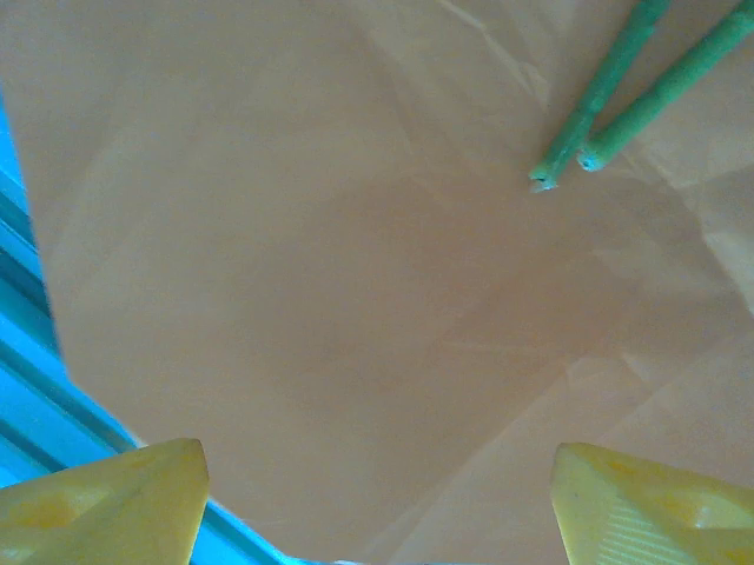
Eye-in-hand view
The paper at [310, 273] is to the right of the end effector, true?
no
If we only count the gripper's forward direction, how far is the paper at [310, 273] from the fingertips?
4.4 centimeters more.
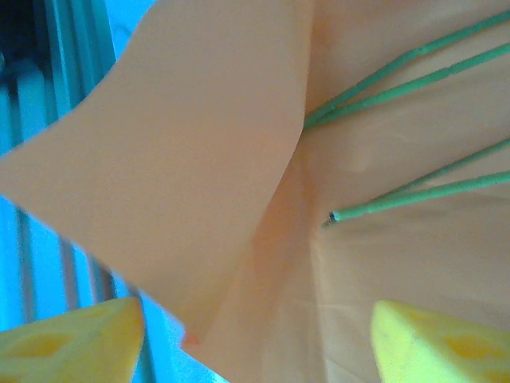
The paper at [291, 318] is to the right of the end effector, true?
yes
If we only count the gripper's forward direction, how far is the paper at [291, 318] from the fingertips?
5.1 centimeters more.
